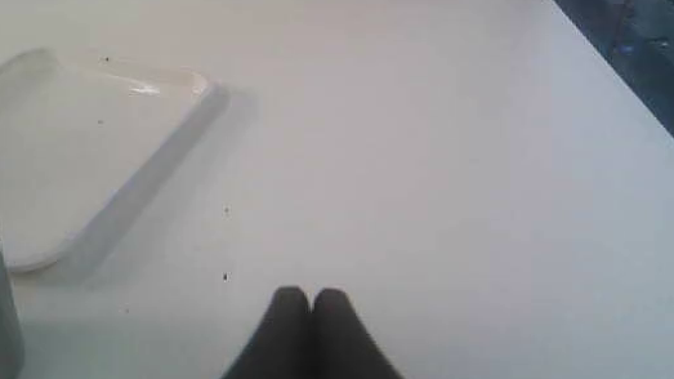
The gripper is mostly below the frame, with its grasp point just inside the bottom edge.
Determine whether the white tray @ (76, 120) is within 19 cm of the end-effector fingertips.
nope
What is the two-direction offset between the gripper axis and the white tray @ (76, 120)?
left 17.1 cm, then down 5.3 cm
